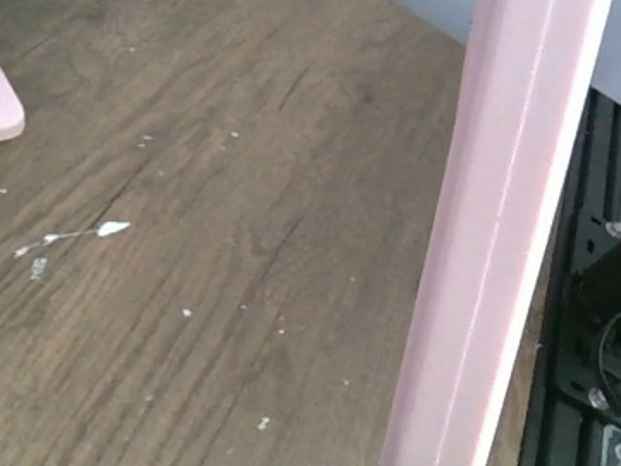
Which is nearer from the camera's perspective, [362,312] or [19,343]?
[19,343]

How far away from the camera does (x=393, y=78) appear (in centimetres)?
60.9

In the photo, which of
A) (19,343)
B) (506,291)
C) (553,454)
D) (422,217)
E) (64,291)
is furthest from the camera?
(422,217)

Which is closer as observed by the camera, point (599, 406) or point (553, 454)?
point (553, 454)

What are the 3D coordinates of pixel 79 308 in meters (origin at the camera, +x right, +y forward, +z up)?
(-0.126, 0.368, -0.042)

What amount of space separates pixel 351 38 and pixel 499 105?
1.872 ft

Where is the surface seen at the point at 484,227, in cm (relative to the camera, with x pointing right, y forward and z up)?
(2.0, 7.6, 0.1)

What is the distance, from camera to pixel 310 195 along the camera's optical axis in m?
0.484

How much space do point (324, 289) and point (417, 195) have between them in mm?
134

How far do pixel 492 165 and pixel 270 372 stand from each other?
0.327m

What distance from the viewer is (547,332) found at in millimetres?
491

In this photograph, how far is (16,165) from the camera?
0.408 m

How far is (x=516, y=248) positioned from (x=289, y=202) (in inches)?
15.71

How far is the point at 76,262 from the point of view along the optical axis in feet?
1.260

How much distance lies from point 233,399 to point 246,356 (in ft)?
0.095

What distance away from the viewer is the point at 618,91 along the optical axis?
73.2 cm

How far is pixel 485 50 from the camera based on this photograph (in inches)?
2.93

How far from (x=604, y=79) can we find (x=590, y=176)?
0.513ft

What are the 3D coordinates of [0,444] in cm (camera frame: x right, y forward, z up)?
(-14.6, 31.1, -10.0)

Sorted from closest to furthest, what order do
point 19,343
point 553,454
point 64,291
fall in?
point 19,343, point 64,291, point 553,454

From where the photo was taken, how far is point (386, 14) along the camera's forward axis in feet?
2.192

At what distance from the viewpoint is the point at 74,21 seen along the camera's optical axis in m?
0.501

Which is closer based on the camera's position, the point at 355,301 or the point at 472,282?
the point at 472,282
